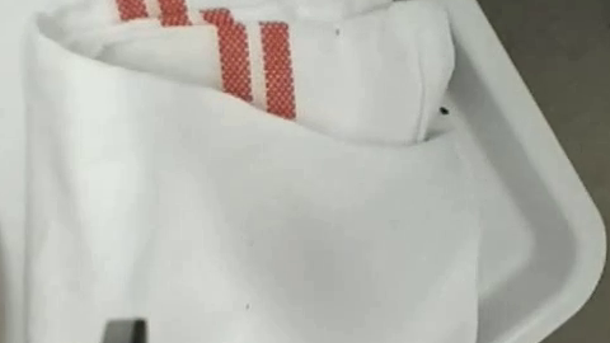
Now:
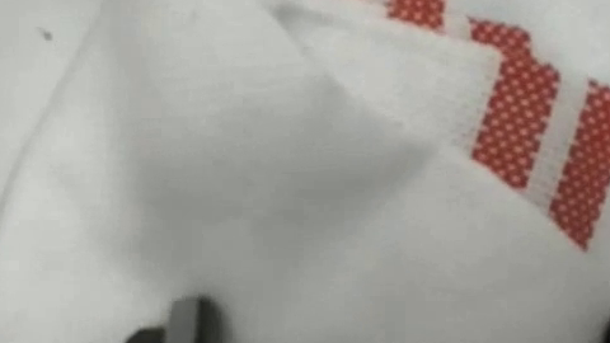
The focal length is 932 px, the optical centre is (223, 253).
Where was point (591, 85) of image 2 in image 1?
[260, 24]
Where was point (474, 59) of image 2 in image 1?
[205, 34]
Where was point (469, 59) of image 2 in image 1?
[203, 35]
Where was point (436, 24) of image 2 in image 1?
[185, 20]
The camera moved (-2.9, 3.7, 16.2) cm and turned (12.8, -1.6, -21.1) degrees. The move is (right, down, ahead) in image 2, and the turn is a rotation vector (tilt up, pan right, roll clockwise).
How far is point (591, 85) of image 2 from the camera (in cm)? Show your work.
In image 1: (260, 24)
Lens distortion: small
With the camera's turn undone = (260, 24) rotated by (-12.8, 1.6, 21.1) degrees = (325, 264)
Parallax in x = 325 − 591 = -266 px
Pixels from centre = 325 − 223 = 102 px
Depth = (focal length × move right − pixels from centre × move ahead) ÷ parallax = (932 × (-2.9) − 102 × 16.2) ÷ (-266) = (-2702.8 − 1652.4) ÷ (-266) = -4355.2 ÷ (-266) = 16.4 cm
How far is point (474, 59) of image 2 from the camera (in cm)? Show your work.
In image 1: (205, 34)
Lens distortion: small
With the camera's turn undone = (205, 34) rotated by (-12.8, 1.6, 21.1) degrees = (271, 254)
Parallax in x = 271 − 474 = -203 px
Pixels from centre = 271 − 223 = 48 px
Depth = (focal length × move right − pixels from centre × move ahead) ÷ parallax = (932 × (-2.9) − 48 × 16.2) ÷ (-203) = (-2702.8 − 777.6) ÷ (-203) = -3480.4 ÷ (-203) = 17.1 cm
